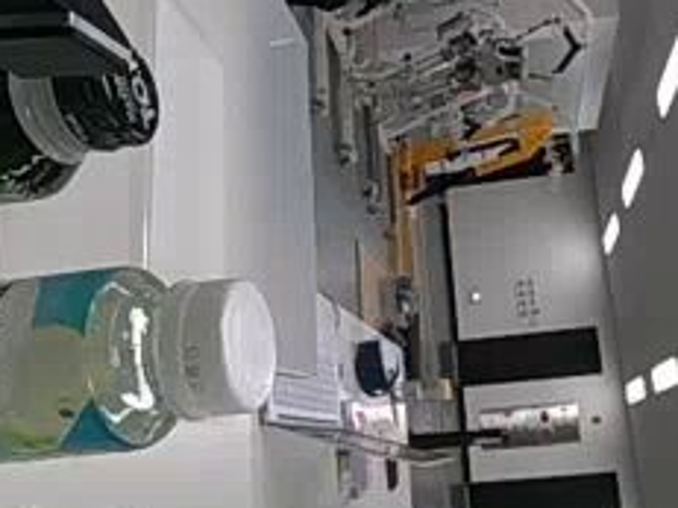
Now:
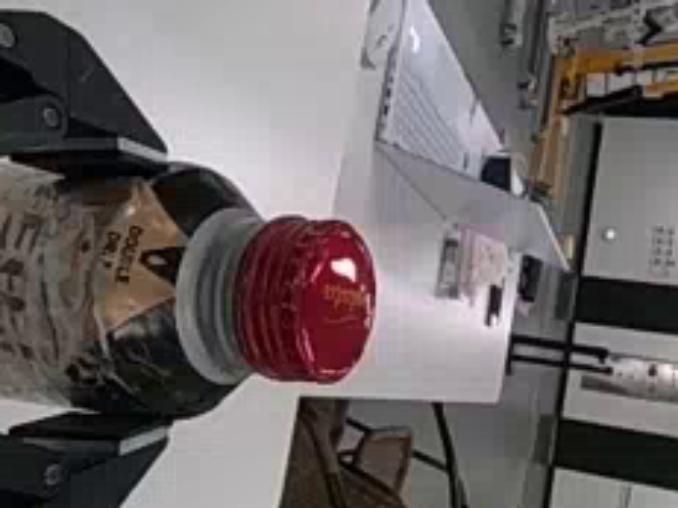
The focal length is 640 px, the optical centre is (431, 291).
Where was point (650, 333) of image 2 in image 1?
[532, 381]
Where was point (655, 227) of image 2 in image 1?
[515, 282]
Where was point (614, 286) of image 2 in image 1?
[491, 344]
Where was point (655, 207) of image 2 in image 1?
[510, 263]
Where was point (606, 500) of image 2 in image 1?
out of view
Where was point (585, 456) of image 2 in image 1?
out of view
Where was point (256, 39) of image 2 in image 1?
out of view
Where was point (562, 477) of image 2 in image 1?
out of view
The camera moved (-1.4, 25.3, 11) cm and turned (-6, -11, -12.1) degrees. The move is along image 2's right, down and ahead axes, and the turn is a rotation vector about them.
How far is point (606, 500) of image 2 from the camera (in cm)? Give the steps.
Same point in image 1: out of view, so can't triangulate
Estimated depth ~ 834.6 cm
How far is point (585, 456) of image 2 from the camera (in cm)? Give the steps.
Same point in image 1: out of view, so can't triangulate
Estimated depth ~ 843.2 cm
